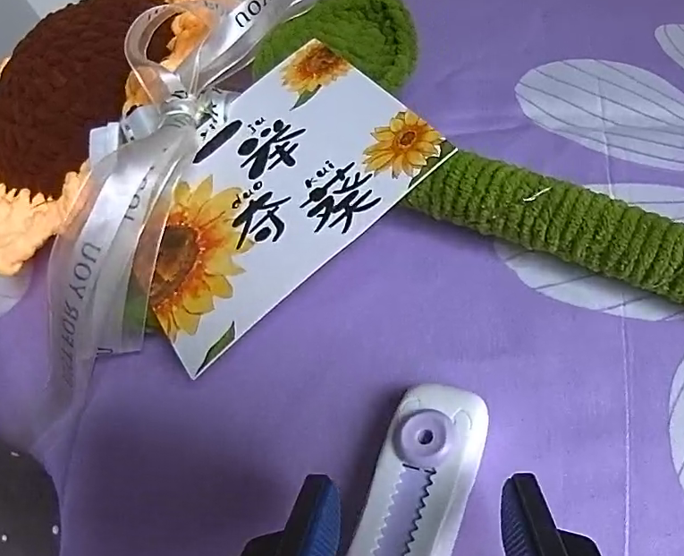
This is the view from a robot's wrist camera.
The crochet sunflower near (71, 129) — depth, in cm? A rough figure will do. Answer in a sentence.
I'd estimate 23 centimeters.
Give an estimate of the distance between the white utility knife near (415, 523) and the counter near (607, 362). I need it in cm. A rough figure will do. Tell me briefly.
About 7 centimeters, straight-line.
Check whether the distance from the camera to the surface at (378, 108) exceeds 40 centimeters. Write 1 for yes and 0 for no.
0
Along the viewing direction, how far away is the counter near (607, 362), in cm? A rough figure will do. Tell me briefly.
14 centimeters or so.
